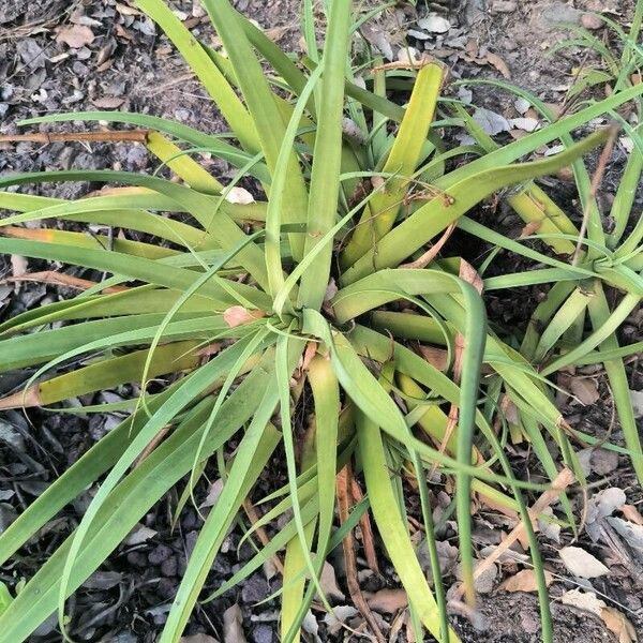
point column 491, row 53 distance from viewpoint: 4.3 ft.
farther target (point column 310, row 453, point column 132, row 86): Point column 132, row 86.
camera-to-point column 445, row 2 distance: 4.4 ft.
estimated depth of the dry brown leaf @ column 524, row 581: 3.4 ft.
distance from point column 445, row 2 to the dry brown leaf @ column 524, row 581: 2.5 ft.
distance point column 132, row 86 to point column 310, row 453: 1.9 ft.
